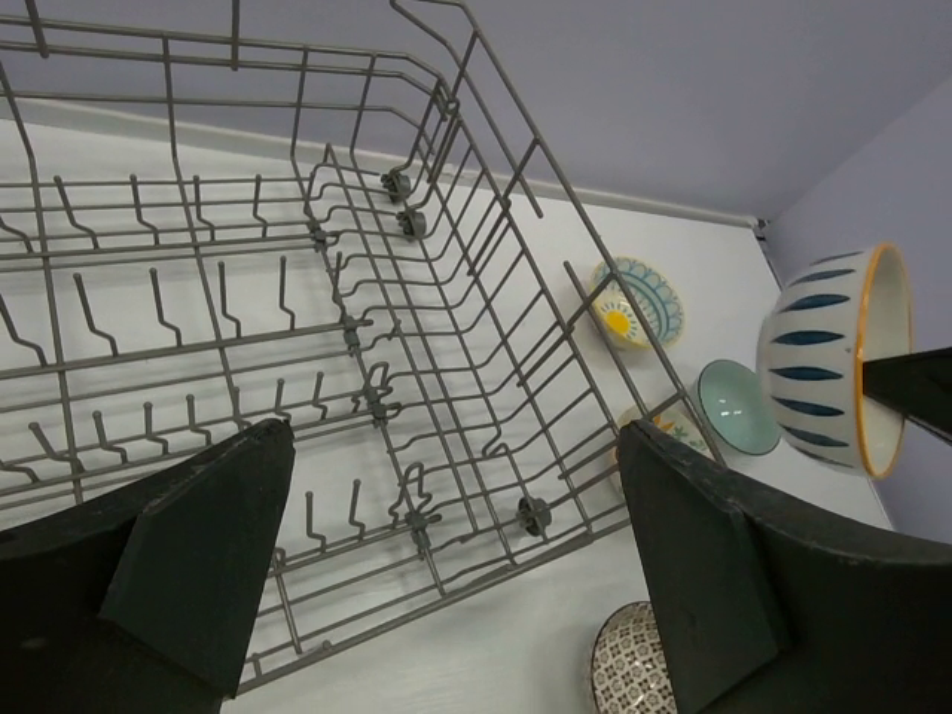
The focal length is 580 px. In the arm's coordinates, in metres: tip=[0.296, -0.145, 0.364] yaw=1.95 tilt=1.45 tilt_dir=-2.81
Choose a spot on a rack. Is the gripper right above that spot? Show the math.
Rack: at (329, 290)
Going straight down, the gripper lands at: (297, 619)
Gap right in the picture ~ -0.016 m (measured parallel to the ground, though from here the point appears right of the landing spot)
Gap up in the picture ~ 0.276 m
Picture right, in the arm's axes = (cos(yaw), sin(yaw)) = (cos(1.95), sin(1.95)) = (-0.370, 0.929)
Picture up, in the arm's axes = (-sin(yaw), cos(yaw)) = (-0.929, -0.370)
Move = gap right * picture right + gap up * picture up = -0.016 * (-0.370, 0.929) + 0.276 * (-0.929, -0.370) = (-0.250, -0.117) m
Target = tip + move = (0.296, -0.145) + (-0.250, -0.117) = (0.046, -0.262) m
Distance to move = sqrt((-0.250)**2 + (-0.117)**2) = 0.276 m
Lined up (within 0.02 m)? 0.276 >= 0.02, so no
